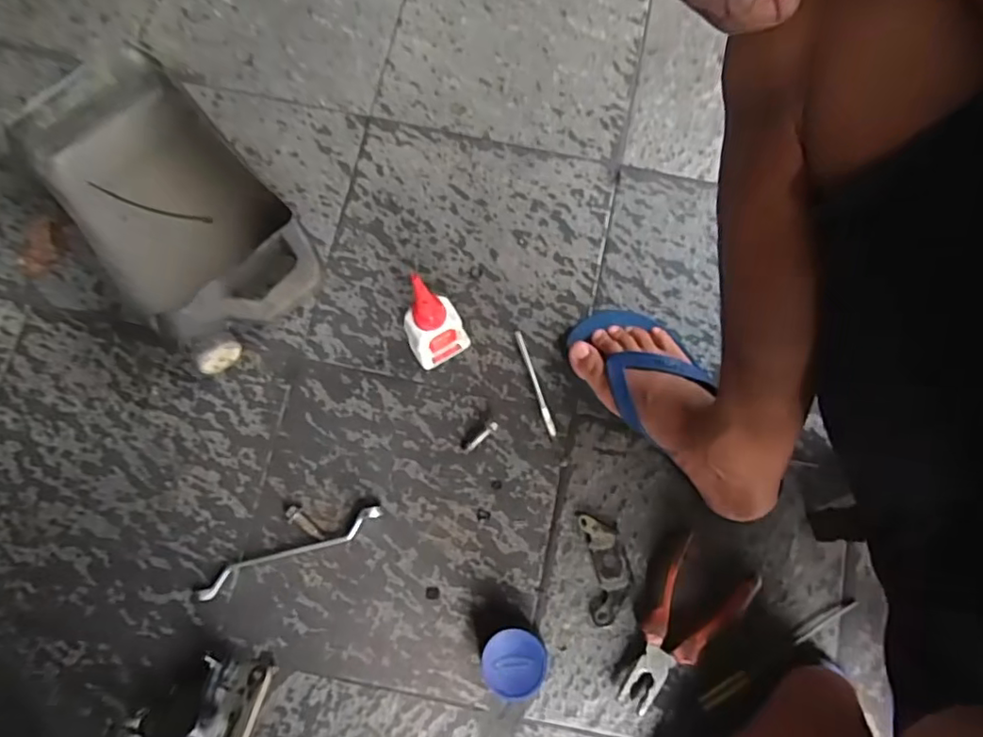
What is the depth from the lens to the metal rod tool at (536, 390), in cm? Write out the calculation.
Edge pixels: (516, 329), (555, 440)
Actual size across the line of sight ≈ 12.6 cm
Size in the image = √((555 - 516)² + (440 - 329)²) = 118 px
Focal length ≈ 590 px
Distance from the camera = focal length · actual size / size in the image = 590 · 12.6 / 118 = 63.0 cm
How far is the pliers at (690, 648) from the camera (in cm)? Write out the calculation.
Edge pixels: (691, 534), (639, 717)
Actual size across the line of sight ≈ 18.5 cm
Size in the image = √((691 - 639)² + (717 - 534)²) = 190 px
Distance from the camera = focal length · actual size / size in the image = 590 · 18.5 / 190 = 57.4 cm
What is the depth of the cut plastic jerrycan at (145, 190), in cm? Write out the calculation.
Edge pixels: (62, 78), (265, 325)
Actual size across the line of sight ≈ 33.3 cm
Size in the image = √((265 - 62)² + (325 - 78)²) = 320 px
Distance from the camera = focal length · actual size / size in the image = 590 · 33.3 / 320 = 61.4 cm
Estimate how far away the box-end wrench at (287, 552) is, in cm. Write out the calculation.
Edge pixels: (194, 596), (383, 509)
Actual size across the line of sight ≈ 20.5 cm
Size in the image = √((383 - 194)² + (596 - 509)²) = 208 px
Distance from the camera = focal length · actual size / size in the image = 590 · 20.5 / 208 = 58.1 cm
